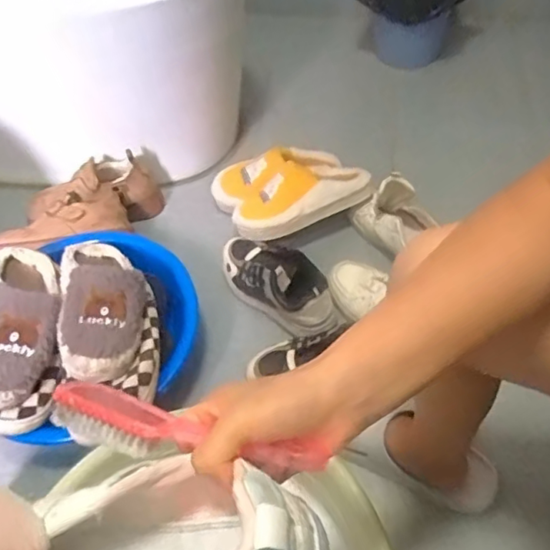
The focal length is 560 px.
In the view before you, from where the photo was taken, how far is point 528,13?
1228mm

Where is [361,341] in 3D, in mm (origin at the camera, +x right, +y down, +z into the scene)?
(54, 40, 342)

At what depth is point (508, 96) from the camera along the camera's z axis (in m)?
1.247

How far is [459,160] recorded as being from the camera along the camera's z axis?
49.85 inches

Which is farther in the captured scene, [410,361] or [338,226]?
[338,226]

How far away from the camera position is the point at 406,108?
125.8 centimetres

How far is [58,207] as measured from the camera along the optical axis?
0.955 m

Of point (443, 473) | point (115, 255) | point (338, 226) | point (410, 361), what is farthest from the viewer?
point (338, 226)

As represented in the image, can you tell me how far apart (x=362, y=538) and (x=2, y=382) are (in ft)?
1.544

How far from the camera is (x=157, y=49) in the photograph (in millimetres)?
954

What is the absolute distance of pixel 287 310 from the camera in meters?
0.868

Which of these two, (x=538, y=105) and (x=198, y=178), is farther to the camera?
(x=538, y=105)

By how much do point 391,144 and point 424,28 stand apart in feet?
0.983

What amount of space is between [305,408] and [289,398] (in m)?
0.011

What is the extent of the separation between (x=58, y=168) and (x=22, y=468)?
1.977 feet

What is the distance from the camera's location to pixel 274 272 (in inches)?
34.62

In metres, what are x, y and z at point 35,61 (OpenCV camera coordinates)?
(-0.401, -0.359, 0.948)

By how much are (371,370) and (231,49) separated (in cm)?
93.4

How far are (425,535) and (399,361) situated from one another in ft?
1.595

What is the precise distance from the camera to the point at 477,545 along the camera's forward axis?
69.8cm

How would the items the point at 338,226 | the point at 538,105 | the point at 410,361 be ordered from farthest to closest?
the point at 538,105, the point at 338,226, the point at 410,361

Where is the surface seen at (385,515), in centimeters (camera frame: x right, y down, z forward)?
(14.4, 31.3, 73.8)

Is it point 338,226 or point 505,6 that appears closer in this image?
point 338,226
